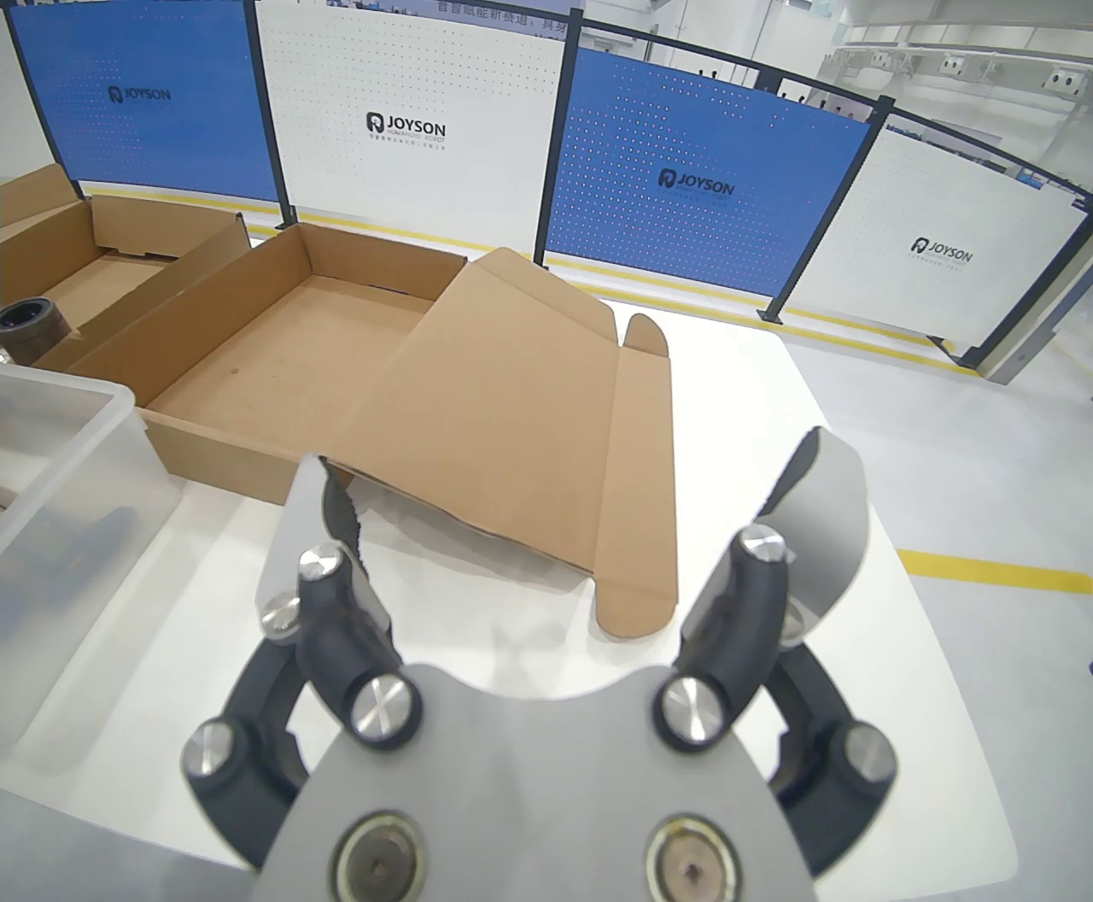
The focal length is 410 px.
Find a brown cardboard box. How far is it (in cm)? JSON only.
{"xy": [483, 389], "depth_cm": 34.9}
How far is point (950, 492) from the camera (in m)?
1.611
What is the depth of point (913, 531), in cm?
143.5
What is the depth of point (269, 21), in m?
1.696
